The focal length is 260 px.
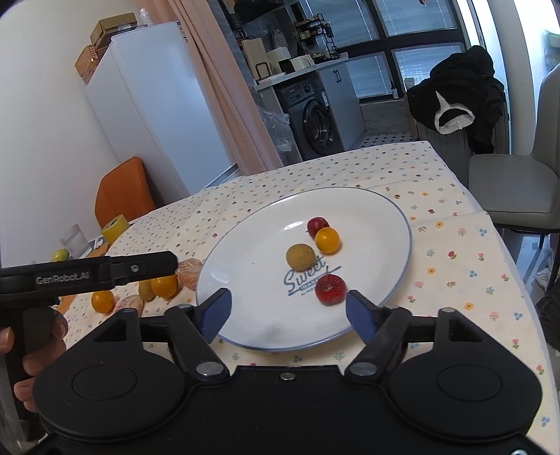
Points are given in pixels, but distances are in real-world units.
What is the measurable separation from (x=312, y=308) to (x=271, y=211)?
0.466 ft

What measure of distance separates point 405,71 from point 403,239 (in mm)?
2660

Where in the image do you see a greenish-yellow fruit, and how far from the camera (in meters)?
(300, 257), 0.246 meters

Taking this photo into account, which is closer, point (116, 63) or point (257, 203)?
point (257, 203)

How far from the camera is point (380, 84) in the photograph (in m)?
2.27

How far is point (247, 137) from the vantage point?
4.094ft

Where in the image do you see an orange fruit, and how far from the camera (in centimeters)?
(326, 240), 25.1 centimeters

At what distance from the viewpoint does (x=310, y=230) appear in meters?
0.28

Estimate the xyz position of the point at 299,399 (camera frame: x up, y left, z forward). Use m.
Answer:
(-0.036, -0.002, 0.047)

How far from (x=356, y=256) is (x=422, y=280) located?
0.07 m

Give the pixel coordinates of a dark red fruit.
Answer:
[317,226]

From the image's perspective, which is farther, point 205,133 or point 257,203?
point 205,133

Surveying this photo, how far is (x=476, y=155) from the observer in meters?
0.83

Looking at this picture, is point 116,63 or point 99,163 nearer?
point 116,63

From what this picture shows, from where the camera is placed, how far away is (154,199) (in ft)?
4.06

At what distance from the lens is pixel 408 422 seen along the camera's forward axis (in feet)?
0.12

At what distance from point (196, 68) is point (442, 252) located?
4.207 ft

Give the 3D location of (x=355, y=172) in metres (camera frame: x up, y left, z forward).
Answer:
(0.094, -0.106, 0.400)

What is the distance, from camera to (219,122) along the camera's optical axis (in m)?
1.17

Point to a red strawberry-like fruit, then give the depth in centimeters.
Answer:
(330,289), 20.3 centimeters

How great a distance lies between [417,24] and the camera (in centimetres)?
161.7
